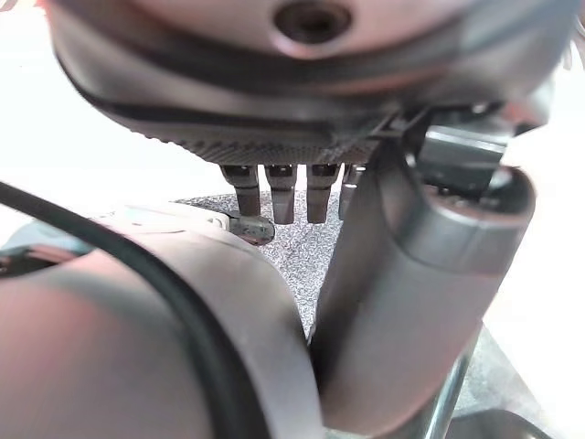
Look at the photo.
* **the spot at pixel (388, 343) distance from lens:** 7.3 centimeters
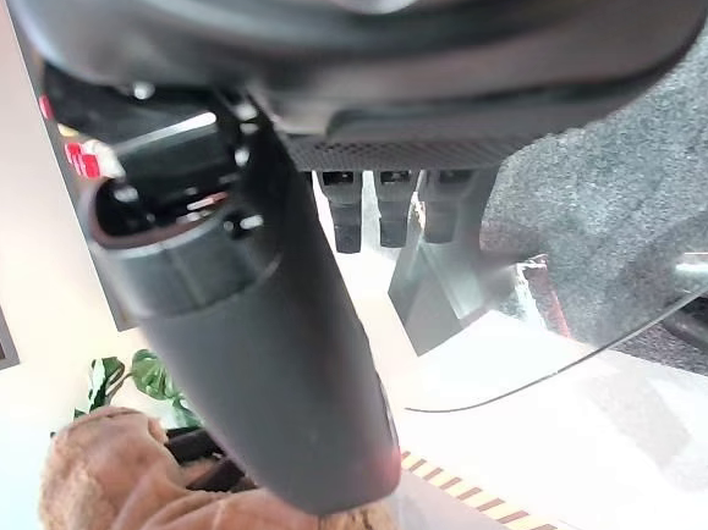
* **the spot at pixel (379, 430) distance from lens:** 10.2 centimeters
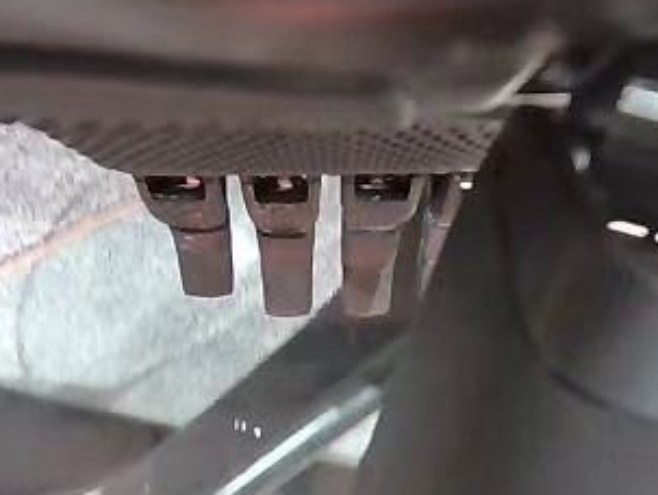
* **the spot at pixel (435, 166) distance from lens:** 9.3 centimeters
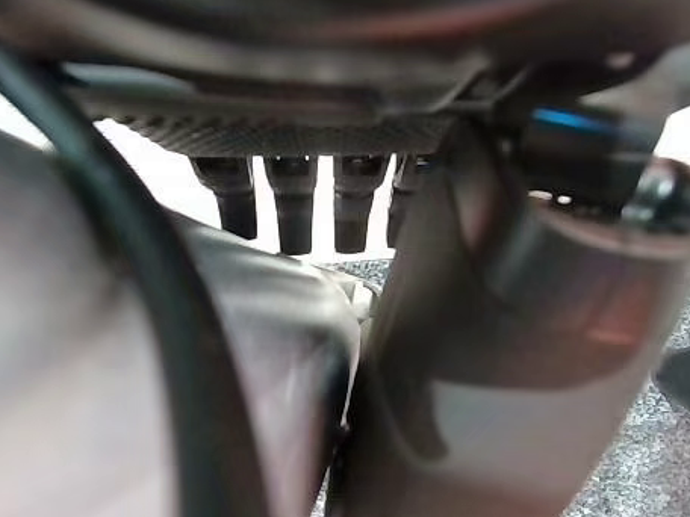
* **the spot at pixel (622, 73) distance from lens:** 5.8 centimeters
